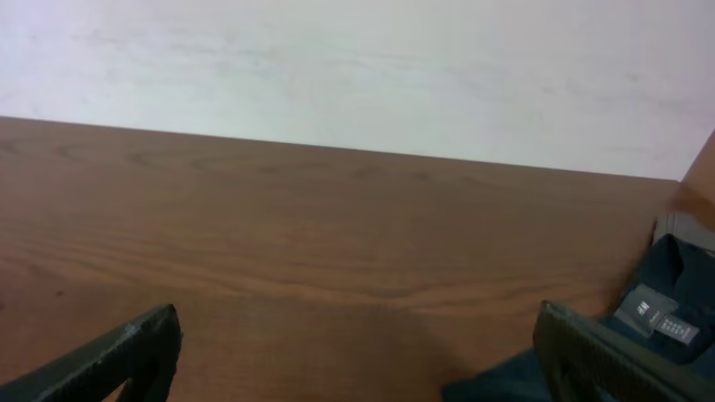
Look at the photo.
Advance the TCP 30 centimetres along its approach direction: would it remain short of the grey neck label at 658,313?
no
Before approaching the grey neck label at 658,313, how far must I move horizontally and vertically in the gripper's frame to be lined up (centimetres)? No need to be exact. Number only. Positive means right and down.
(25, 14)
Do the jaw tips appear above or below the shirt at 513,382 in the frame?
above
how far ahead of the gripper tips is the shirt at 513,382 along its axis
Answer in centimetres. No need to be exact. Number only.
11
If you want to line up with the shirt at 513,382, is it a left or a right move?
right
